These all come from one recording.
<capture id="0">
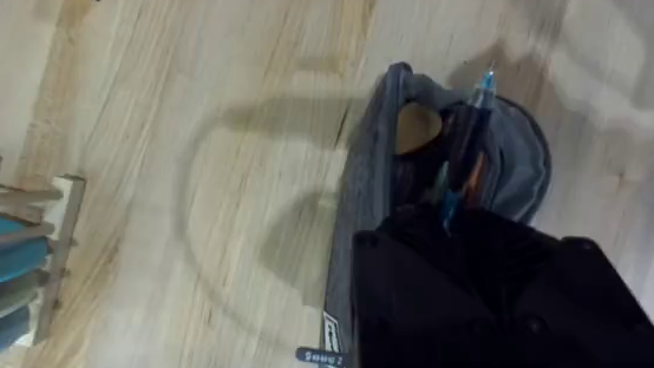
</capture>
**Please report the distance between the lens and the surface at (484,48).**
31.3 centimeters

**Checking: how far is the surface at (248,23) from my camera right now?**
32.2 centimeters

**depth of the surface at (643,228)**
30.9 centimeters

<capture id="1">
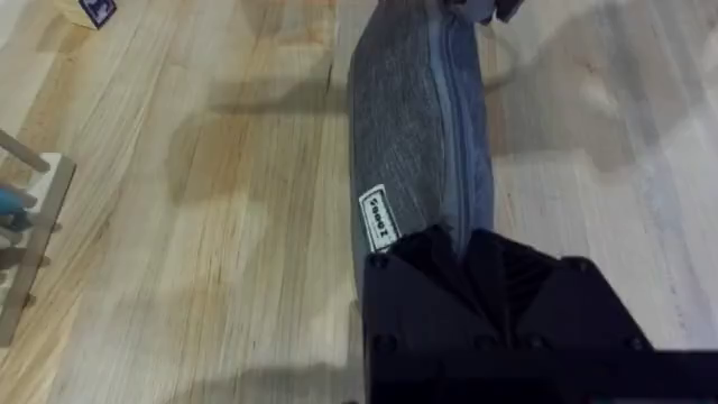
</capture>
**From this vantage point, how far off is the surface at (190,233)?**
27.0 centimeters

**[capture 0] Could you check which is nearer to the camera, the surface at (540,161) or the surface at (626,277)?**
the surface at (540,161)

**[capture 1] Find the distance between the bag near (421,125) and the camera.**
20.0 centimeters

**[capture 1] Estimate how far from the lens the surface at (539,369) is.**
9.5 centimeters

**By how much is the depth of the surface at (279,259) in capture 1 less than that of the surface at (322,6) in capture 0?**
5.6 centimeters

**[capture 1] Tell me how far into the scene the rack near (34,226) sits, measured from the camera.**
25.8 centimeters

